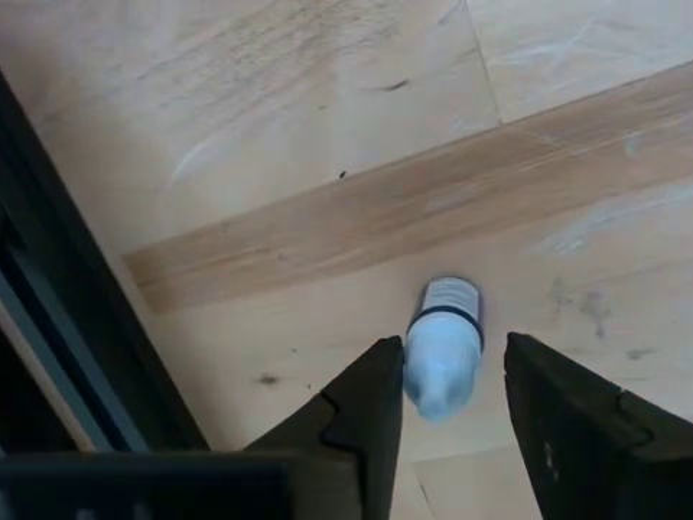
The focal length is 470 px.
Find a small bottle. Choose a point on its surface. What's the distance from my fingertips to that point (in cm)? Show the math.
Where the fingertips would meet: at (450, 346), depth ~ 11.0 cm
Small bottle: at (446, 330), depth ~ 10.1 cm
Forward = object depth - fingertip depth = 10.1 - 11.0 = -0.9 cm
Right of the fingertips ~ -0.1 cm
Down from the fingertips ~ -0.5 cm
Total distance = sqrt(forward**2 + right**2 + down**2) = sqrt((-0.9)**2 + (-0.1)**2 + (-0.5)**2) = 1.0 cm
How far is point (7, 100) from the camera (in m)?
0.121
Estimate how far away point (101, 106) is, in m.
0.125
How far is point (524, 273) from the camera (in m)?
0.125
